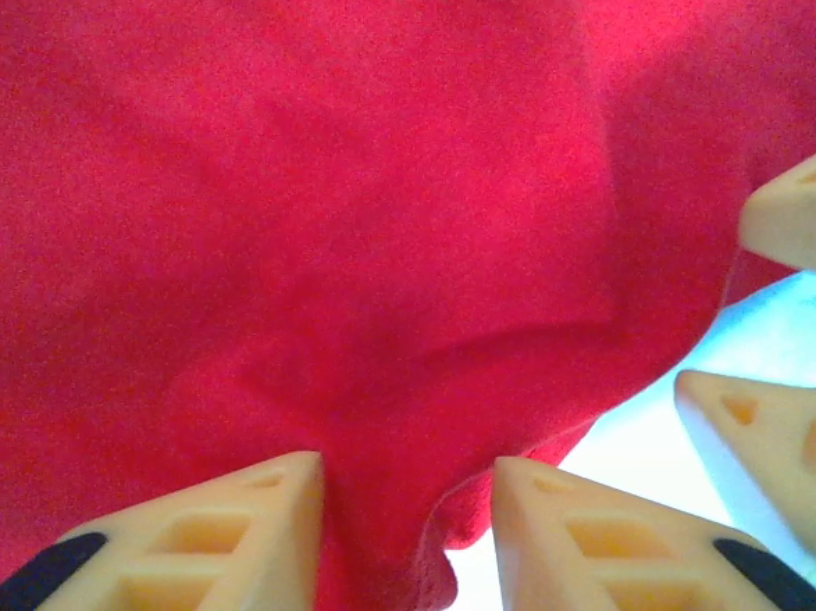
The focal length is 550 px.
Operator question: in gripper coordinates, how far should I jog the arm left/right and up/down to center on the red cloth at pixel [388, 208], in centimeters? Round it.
left 1, up 3
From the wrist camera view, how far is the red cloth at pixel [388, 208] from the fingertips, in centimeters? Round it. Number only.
6
